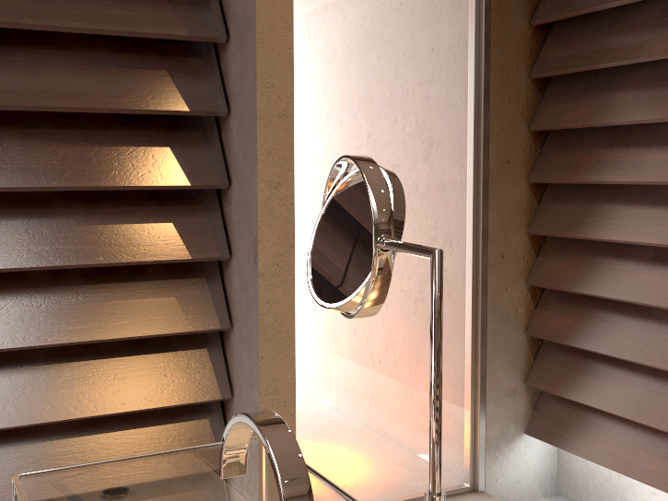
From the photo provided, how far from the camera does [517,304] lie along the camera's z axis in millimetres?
3054

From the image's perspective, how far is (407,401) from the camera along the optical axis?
289 centimetres

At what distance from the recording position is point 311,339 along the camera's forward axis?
8.84 ft

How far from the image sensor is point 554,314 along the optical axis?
9.84ft

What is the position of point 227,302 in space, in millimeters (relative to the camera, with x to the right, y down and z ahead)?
(-290, 141, 2213)

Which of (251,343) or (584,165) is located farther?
(584,165)

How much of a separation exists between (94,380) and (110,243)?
351 mm

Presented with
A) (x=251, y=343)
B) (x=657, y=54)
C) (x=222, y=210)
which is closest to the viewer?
(x=251, y=343)

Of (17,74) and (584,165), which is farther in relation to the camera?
(584,165)

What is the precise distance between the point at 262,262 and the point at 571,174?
1.33m

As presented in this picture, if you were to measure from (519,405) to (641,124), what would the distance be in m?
1.12

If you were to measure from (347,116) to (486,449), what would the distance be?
1.33m

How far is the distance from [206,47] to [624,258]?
152 cm

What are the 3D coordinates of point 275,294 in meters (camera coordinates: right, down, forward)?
(-0.15, 0.11, 2.04)

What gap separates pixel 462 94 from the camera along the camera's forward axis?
9.51ft

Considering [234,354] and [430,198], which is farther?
[430,198]

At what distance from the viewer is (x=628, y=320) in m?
2.72

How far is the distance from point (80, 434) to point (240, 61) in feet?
3.39

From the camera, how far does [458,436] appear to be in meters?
3.01

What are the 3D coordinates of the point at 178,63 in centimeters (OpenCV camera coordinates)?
(-41, -49, 212)

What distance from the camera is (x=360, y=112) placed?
271 cm

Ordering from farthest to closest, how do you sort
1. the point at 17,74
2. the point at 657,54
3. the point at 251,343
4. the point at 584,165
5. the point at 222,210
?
1. the point at 584,165
2. the point at 657,54
3. the point at 222,210
4. the point at 251,343
5. the point at 17,74

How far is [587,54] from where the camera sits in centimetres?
276
